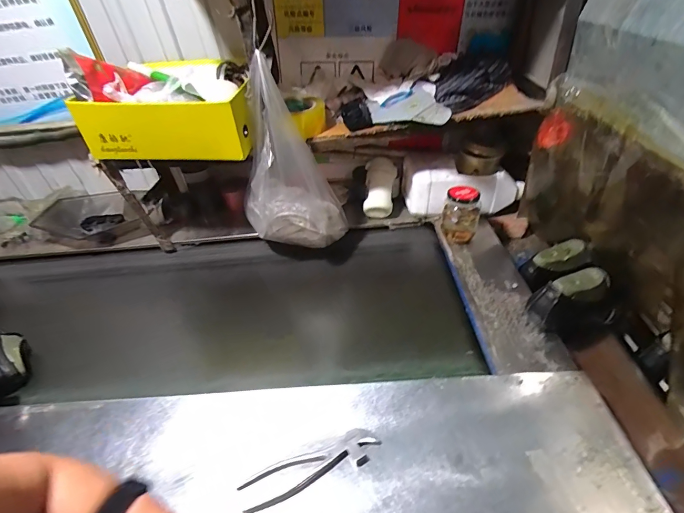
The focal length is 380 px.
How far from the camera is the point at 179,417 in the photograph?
589 millimetres

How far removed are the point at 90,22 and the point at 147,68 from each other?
0.518 ft

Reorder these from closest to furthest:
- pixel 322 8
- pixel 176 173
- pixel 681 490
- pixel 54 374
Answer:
pixel 681 490, pixel 54 374, pixel 322 8, pixel 176 173

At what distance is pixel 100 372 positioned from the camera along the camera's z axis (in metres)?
0.784

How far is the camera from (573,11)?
68.8 cm

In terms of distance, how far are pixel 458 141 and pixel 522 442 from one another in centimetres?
79.6

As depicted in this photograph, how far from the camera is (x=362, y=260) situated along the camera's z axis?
36.30 inches

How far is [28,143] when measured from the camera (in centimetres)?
100.8

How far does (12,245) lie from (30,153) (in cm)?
25.8

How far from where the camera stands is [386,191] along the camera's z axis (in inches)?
38.12

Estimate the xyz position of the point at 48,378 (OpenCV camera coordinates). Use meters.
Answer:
(-0.589, 0.244, 0.761)

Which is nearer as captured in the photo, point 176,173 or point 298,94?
point 298,94

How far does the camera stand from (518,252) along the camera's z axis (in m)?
0.948

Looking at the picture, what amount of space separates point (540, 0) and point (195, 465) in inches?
42.56

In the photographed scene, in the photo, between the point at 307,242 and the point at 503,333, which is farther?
the point at 307,242

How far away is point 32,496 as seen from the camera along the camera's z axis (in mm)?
288

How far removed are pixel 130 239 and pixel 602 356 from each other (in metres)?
1.130

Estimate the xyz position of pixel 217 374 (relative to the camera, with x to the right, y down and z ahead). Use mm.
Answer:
(-275, 262, 842)

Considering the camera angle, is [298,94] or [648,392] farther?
[298,94]

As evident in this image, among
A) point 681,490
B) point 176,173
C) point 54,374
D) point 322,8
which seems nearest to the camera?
point 681,490

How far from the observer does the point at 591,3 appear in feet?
2.198

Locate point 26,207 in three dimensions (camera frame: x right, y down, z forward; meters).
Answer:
(-0.872, -0.136, 1.049)

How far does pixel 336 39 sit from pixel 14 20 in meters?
0.695
